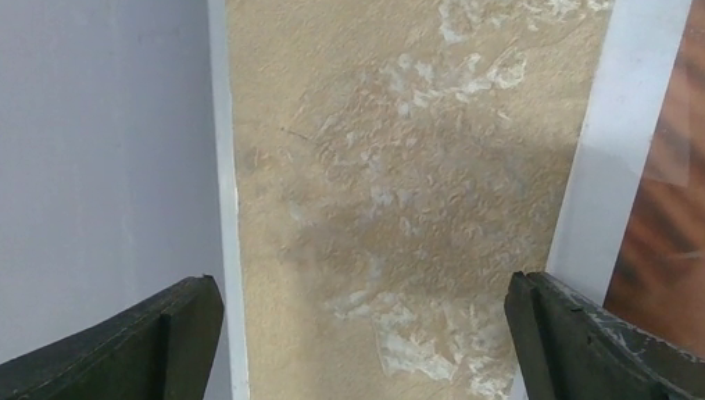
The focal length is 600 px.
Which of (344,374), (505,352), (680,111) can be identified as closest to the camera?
(680,111)

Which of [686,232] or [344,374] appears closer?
[686,232]

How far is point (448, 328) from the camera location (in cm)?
16.2

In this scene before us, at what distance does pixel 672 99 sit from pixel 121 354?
12.0 centimetres

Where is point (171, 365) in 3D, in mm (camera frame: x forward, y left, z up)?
(120, 35, -32)

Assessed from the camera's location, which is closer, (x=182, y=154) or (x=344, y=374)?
(x=344, y=374)

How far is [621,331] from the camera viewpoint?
0.100 meters

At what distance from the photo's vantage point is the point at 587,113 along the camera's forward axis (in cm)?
13.6

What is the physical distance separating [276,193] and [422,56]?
6.2 centimetres

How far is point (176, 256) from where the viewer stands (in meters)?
0.210

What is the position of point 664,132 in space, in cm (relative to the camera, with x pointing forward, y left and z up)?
(12.7, -7.0, 1.5)

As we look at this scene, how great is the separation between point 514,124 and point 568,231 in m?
0.029

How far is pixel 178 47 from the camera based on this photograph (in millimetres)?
197

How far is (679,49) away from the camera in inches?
4.86

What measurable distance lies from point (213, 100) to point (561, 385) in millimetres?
134

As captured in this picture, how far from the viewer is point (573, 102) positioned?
0.452 ft

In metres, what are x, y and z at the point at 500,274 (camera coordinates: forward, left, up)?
(0.153, -0.039, -0.019)

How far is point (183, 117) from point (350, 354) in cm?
9.4

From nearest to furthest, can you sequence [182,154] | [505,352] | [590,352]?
[590,352]
[505,352]
[182,154]

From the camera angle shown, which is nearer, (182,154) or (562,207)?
(562,207)

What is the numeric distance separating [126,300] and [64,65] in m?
0.087

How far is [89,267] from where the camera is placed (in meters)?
0.230

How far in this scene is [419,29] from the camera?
155 mm
